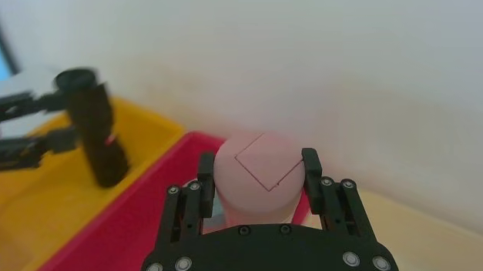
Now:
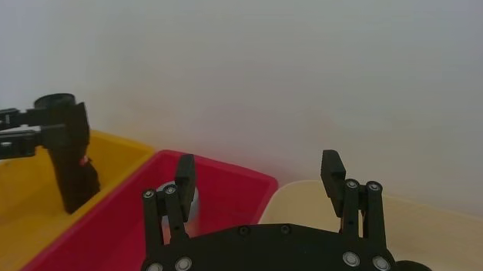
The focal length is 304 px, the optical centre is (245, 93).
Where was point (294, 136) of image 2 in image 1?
[402, 119]
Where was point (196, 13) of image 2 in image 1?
out of view
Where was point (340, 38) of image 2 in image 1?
out of view
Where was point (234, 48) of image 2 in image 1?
out of view
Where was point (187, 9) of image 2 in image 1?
out of view
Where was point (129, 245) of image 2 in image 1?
hidden
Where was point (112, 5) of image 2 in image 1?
out of view
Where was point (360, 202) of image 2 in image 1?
on the gripper
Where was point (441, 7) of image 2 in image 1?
out of view
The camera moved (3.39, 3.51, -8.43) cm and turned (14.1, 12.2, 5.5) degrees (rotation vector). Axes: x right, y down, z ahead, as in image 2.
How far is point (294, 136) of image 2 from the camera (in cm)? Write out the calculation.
Same point in image 1: (402, 119)
Lens distortion: small
Corrected for the turn = (402, 119) rotated by (-14.1, -12.2, -5.5) degrees = (337, 180)
Shift in y = 180 - 136 = 44 px
Pixels from centre = 180 - 93 = 87 px
Depth = (focal length × move down - pixels from centre × move ahead) / shift = (304 × 3.51 - 87 × (-8.43)) / 44 = (1067.04 - (-733.41)) / 44 = 1800.45 / 44 = 40.9 cm
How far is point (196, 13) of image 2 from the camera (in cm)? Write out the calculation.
Same point in image 1: out of view, so can't triangulate
Estimated depth ≈ 39.3 cm
